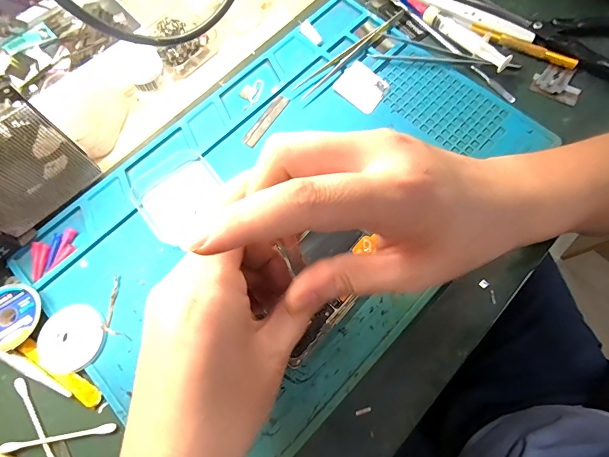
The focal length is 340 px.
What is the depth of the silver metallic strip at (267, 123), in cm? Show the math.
Opposite edges: (285, 97), (246, 145)
Actual span ≈ 5.4 cm
Span in the image = √((285 - 246)² + (145 - 97)²) = 62 px
Distance = focal length × actual span / span in the image = 340 × 5.4 / 62 = 29.6 cm
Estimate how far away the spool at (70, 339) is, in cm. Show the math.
Opposite edges: (70, 305), (70, 373)
Actual span ≈ 4.8 cm
Span in the image = 373 - 305 = 68 px
Distance = focal length × actual span / span in the image = 340 × 4.8 / 68 = 24.0 cm
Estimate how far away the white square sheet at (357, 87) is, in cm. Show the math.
Opposite edges: (343, 72), (380, 102)
Actual span ≈ 4.2 cm
Span in the image = √((380 - 343)² + (102 - 72)²) = 48 px
Distance = focal length × actual span / span in the image = 340 × 4.2 / 48 = 29.8 cm
